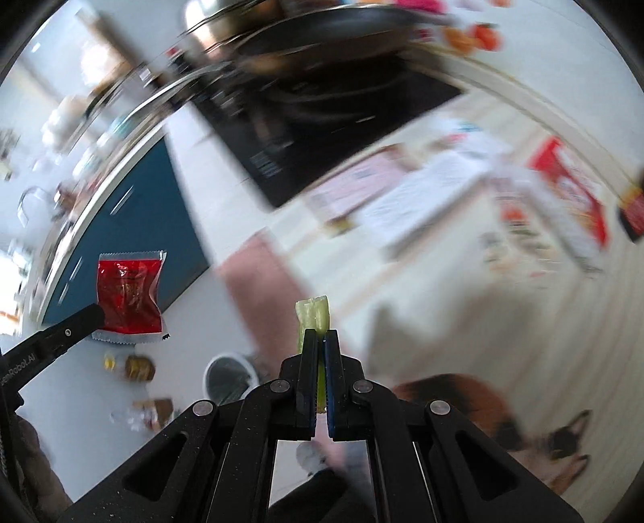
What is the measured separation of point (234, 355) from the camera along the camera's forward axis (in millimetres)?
789

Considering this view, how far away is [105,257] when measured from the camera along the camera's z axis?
0.156 m

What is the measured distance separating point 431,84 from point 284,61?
0.254 m

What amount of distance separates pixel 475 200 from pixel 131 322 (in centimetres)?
33.7

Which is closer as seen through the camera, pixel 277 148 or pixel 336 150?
pixel 336 150

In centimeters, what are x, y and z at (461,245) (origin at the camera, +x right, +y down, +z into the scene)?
(12.9, -2.5, 20.0)

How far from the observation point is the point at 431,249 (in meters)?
0.207

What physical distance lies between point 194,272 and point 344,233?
47.36 inches

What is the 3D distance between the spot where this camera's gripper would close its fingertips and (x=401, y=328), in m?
0.093

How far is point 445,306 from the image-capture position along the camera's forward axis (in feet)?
0.616

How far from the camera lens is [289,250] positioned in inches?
10.02

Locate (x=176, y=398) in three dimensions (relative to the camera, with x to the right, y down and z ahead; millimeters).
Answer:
(-776, 690, 1077)

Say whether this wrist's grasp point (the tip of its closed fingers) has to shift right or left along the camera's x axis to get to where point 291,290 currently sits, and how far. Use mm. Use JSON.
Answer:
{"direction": "left", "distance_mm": 27}

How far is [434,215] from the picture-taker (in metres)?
0.210

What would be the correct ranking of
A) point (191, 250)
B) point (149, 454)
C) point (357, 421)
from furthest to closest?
point (191, 250), point (357, 421), point (149, 454)

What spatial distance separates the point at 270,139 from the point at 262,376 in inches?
29.95

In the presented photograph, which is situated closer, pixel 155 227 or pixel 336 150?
pixel 336 150

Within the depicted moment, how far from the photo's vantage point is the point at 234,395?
2.854 ft

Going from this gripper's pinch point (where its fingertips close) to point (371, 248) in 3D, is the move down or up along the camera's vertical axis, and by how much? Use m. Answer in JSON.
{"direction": "up", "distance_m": 0.059}

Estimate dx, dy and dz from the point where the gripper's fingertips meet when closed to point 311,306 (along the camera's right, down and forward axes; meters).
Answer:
(-0.005, -0.018, 0.003)

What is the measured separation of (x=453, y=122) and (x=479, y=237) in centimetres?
18.7

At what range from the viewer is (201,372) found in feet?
3.580

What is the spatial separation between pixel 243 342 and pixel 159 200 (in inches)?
28.52

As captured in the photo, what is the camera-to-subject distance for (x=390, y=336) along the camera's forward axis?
194mm

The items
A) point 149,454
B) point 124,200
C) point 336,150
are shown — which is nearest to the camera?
point 149,454

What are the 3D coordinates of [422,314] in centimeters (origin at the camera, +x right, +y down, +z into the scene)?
(8.6, 3.4, 19.2)

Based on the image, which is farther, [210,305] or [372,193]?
[210,305]
